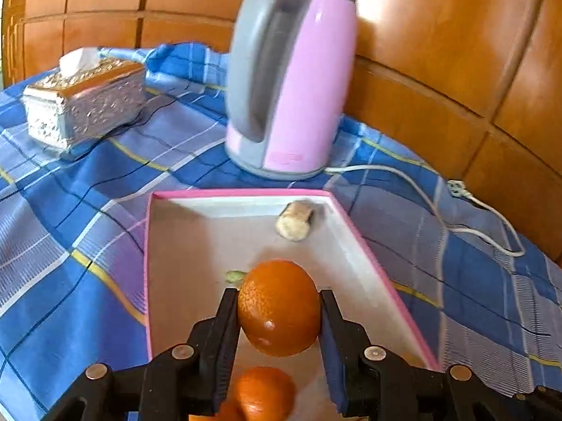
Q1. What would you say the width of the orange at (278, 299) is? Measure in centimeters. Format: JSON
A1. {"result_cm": 3.1}

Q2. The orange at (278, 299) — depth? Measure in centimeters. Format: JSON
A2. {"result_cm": 10.1}

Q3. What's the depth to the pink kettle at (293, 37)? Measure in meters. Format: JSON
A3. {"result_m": 0.244}

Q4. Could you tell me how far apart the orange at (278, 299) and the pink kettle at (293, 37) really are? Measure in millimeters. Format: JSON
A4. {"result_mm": 253}

